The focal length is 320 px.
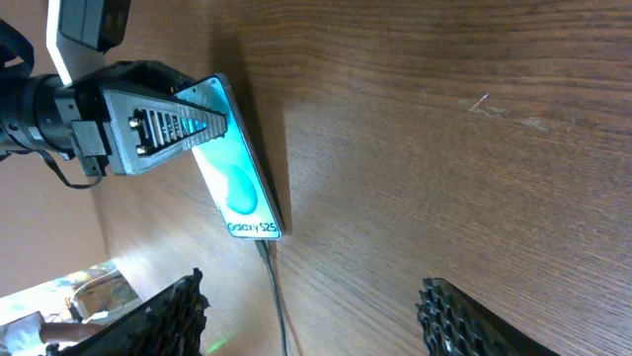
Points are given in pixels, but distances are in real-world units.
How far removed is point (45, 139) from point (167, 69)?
0.106 metres

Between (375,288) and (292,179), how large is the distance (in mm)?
105

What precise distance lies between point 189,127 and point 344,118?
12.1 cm

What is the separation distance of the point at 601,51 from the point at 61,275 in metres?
1.127

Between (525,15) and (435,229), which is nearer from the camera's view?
(525,15)

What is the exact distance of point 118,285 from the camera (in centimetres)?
231.4

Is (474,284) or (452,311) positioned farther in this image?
(474,284)

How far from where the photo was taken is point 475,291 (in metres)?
0.178

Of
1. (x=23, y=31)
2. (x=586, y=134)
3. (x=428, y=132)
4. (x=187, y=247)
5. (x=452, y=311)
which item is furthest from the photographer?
(x=23, y=31)

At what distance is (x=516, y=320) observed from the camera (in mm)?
166

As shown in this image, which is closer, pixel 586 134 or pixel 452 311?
pixel 452 311

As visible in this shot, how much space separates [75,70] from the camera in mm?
223

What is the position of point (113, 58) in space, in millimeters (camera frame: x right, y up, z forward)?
(-312, 184, 495)

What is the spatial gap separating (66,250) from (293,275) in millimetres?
847

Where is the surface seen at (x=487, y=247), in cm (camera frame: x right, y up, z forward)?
(9.2, -3.7, 16.8)

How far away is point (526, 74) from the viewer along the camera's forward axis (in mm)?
138

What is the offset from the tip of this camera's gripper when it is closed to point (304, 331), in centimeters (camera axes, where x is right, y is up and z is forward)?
(-0.8, -11.4, 21.4)

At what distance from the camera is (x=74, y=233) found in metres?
0.845

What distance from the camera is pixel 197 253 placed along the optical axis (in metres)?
0.445

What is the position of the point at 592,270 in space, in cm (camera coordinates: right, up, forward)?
(12.2, -4.1, 13.9)

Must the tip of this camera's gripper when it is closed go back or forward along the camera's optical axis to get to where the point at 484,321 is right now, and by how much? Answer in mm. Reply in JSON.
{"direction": "back", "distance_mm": 29}

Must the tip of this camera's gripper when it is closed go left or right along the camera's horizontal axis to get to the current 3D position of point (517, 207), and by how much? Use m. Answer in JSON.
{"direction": "right", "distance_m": 0.099}

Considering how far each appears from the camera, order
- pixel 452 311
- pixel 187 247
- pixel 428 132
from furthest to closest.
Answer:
pixel 187 247, pixel 428 132, pixel 452 311

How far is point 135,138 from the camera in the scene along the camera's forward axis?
22.8cm

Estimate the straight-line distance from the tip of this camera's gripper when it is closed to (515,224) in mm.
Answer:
117

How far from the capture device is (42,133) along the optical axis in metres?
0.236

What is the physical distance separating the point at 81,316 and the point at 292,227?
8.267 feet
